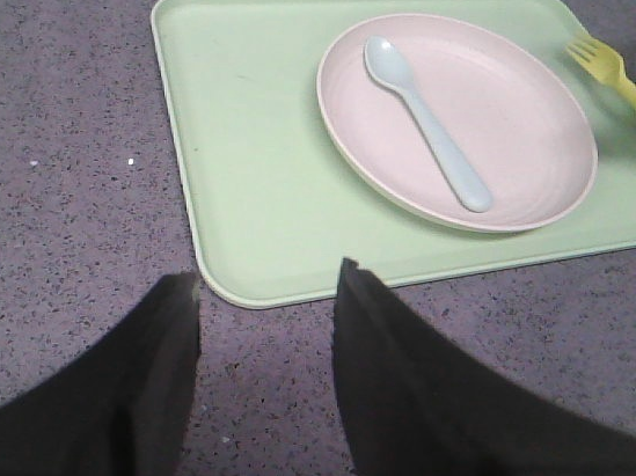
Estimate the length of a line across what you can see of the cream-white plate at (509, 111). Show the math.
True size ≈ 19.5 cm
Edge pixels: (323, 57), (589, 190)
Apparent size = sqrt((589 - 323)^2 + (190 - 57)^2) = 297 px
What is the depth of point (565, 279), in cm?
36.2
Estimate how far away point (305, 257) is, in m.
0.339
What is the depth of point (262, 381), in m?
0.294
